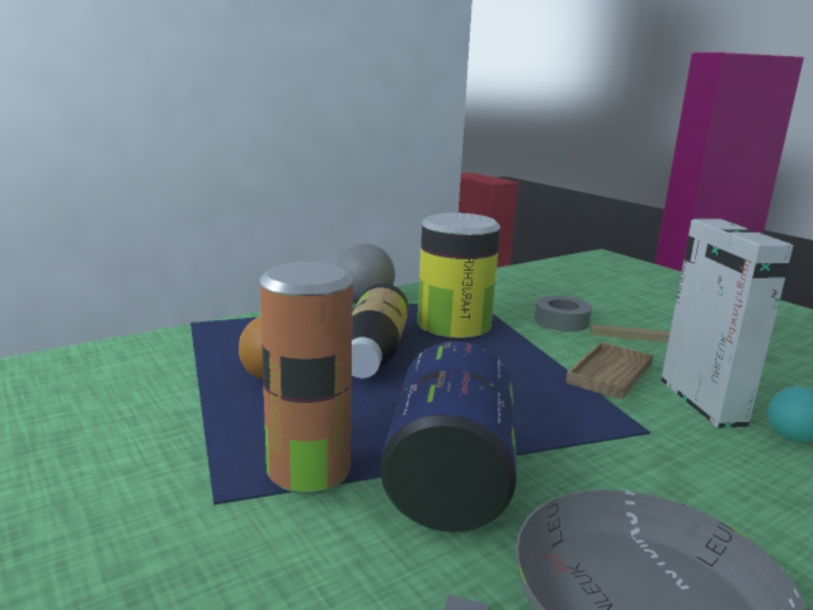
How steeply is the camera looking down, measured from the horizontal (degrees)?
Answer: 20 degrees
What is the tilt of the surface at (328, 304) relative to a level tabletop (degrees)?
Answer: 90 degrees
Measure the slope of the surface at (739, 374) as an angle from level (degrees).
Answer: 90 degrees
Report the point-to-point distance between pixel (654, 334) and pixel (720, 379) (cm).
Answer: 16.4 centimeters
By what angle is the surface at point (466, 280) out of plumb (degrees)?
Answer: 0 degrees
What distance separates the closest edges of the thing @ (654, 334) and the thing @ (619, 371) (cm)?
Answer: 4.6 centimeters
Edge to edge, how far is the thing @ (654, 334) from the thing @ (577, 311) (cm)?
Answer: 0.6 centimeters
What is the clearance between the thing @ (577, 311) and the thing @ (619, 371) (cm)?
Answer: 5.4 centimeters
